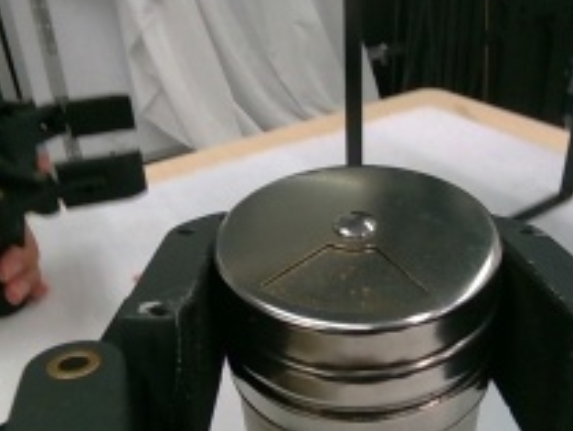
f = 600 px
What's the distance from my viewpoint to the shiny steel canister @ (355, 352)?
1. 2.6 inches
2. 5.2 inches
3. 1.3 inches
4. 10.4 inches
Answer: 1.
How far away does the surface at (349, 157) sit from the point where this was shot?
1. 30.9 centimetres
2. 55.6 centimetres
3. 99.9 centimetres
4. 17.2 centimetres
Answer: 1.
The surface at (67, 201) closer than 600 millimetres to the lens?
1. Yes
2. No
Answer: 1.
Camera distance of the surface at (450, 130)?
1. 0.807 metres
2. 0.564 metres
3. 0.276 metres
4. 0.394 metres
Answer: 2.
